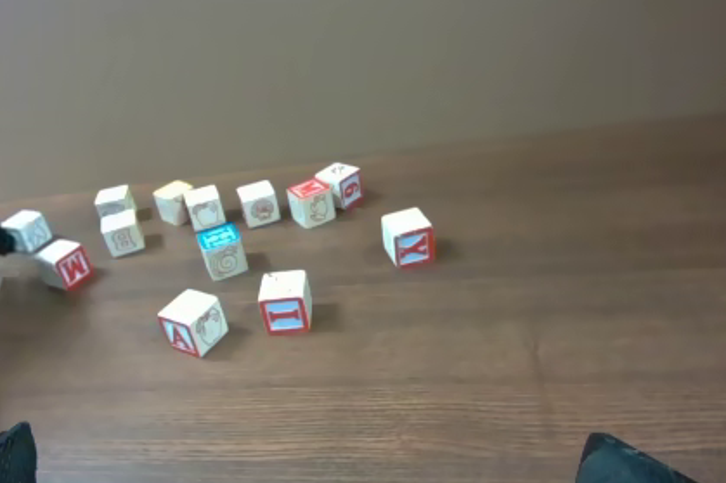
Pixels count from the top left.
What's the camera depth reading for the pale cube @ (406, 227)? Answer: 40.2 centimetres
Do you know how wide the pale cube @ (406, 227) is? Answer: 3.6 centimetres
